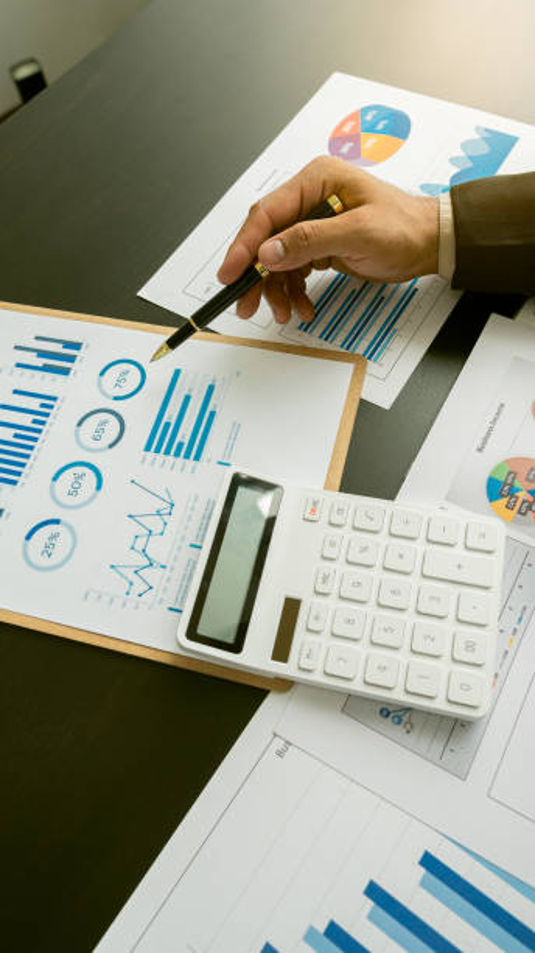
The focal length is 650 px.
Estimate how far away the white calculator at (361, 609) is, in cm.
49.6
